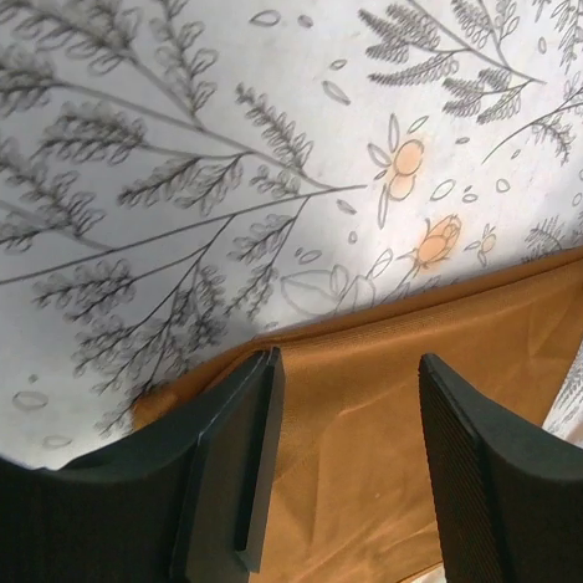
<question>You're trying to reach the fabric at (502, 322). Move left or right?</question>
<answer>right</answer>
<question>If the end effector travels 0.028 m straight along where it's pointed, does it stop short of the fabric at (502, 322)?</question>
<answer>yes</answer>
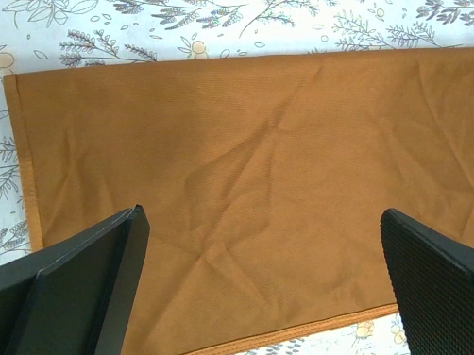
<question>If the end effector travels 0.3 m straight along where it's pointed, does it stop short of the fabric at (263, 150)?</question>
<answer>no</answer>
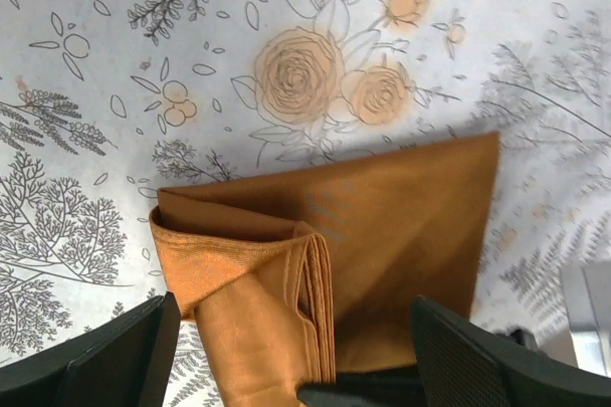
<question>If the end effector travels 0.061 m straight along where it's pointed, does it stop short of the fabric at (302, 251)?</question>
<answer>no</answer>
